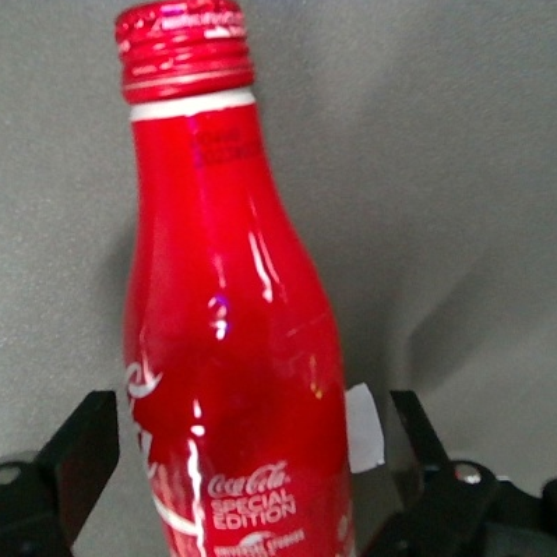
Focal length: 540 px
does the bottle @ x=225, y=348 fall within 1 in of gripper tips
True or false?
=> False.
